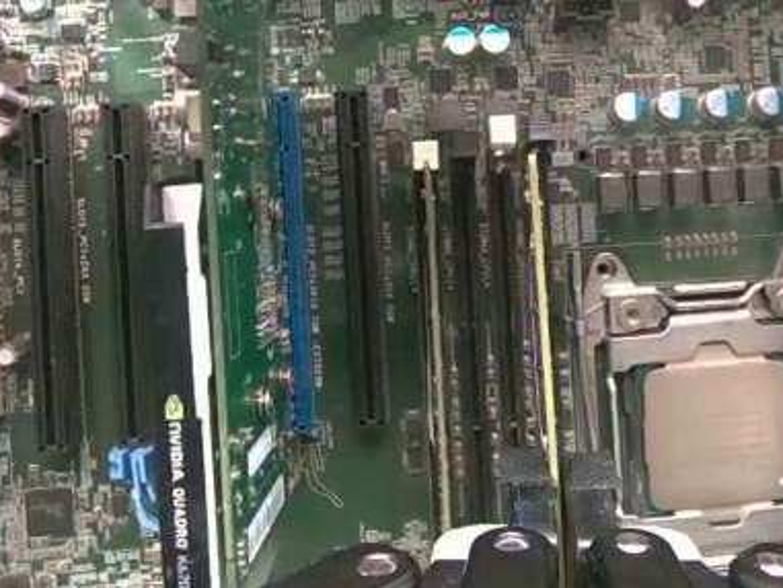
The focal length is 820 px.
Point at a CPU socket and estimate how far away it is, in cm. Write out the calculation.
Pixel: (718, 412)
Edges: (705, 282), (724, 557)
Size in pixels = √((724 - 705)² + (557 - 282)²) = 276 px
Actual size ≈ 7.7 cm
Distance = focal length · actual size / size in pixels = 820 · 7.7 / 276 = 22.9 cm
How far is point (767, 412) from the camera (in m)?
0.227
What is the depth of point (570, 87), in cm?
23.1
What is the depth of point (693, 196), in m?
0.229
